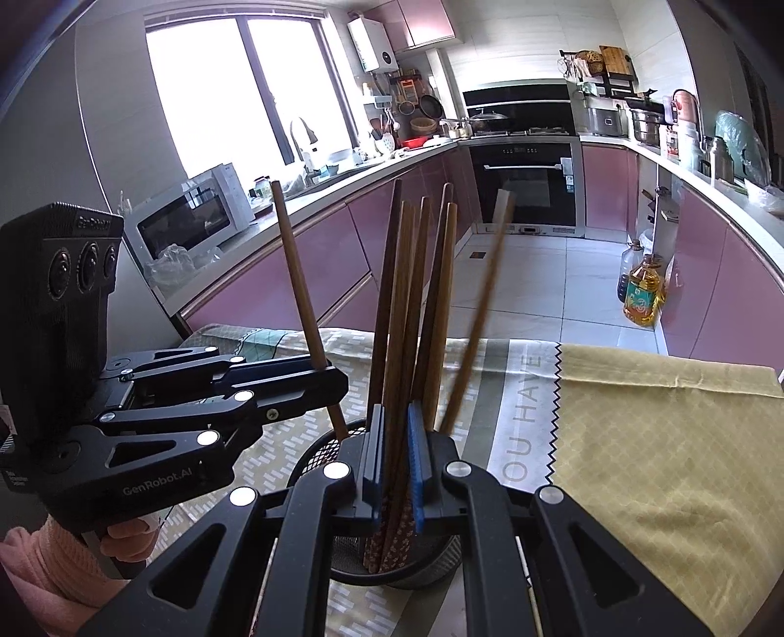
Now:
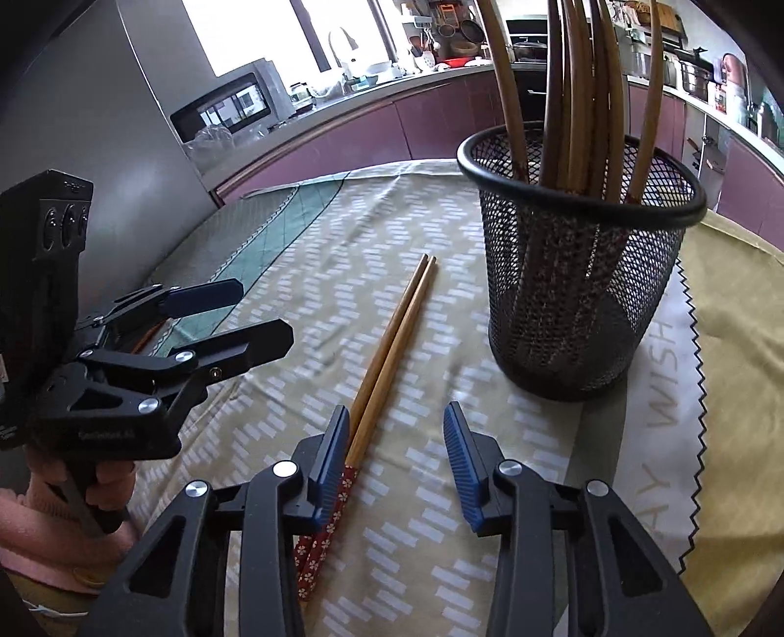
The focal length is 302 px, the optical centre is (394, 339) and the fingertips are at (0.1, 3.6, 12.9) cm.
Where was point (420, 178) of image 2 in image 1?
[334, 358]
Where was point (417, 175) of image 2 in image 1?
[333, 355]
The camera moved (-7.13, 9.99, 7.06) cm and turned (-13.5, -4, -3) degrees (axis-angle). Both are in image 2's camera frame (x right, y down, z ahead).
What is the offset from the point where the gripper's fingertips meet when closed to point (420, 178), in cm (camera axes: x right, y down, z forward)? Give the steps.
Same point in image 1: (334, 358)
Lens distortion: too large to triangulate
Estimated depth ≈ 27.4 cm
Right of the camera ≈ 2.6 cm
Down from the camera ≈ -16.3 cm
From the fingertips = (right, down, depth) - fingertips = (2.6, -16.3, 27.4) - (0.1, 3.6, 12.9) = (2.5, -19.9, 14.5) cm
Would closing now pinch that exact spot? no
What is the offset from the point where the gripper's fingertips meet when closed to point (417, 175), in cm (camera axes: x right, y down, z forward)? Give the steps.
Same point in image 1: (333, 355)
Lens distortion: too large to triangulate
Estimated depth ≈ 27.7 cm
Right of the camera ≈ 2.4 cm
Down from the camera ≈ -16.9 cm
From the fingertips = (right, down, depth) - fingertips = (2.4, -16.9, 27.7) - (0.1, 3.6, 12.9) = (2.3, -20.5, 14.8) cm
Would closing now pinch that exact spot? no
